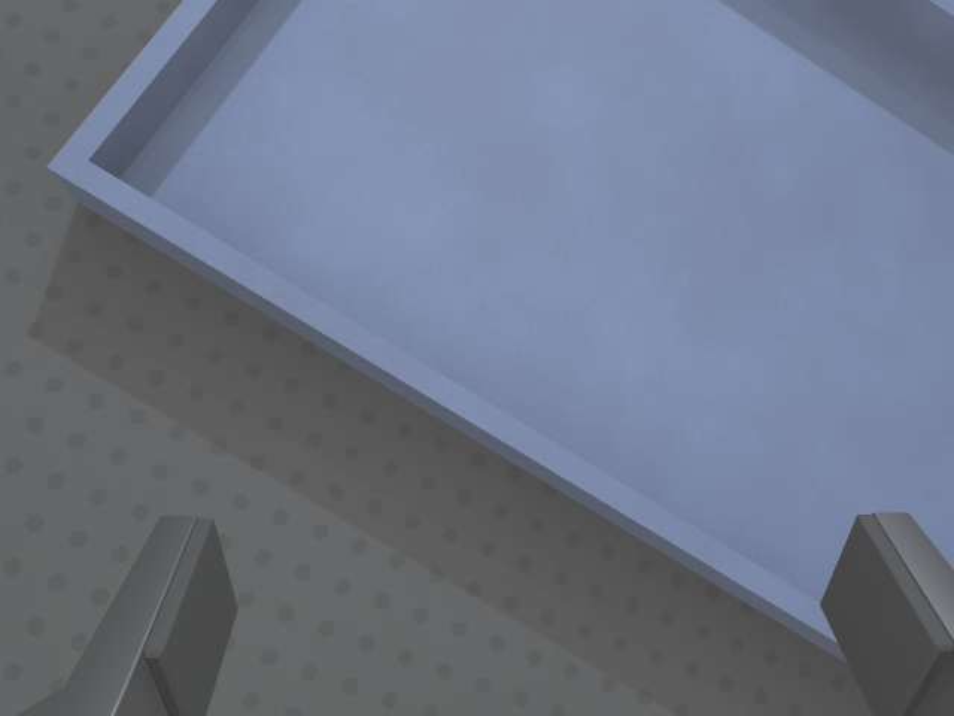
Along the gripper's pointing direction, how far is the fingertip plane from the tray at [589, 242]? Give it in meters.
0.089 meters.
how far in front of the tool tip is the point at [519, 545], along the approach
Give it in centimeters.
4.0 centimeters.
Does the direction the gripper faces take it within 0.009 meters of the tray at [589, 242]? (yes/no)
No.
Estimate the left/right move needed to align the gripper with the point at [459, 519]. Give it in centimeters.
Left: 1.2 centimeters.
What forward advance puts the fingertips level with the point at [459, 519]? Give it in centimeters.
4.2 centimeters.
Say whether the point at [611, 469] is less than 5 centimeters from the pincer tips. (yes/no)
No.
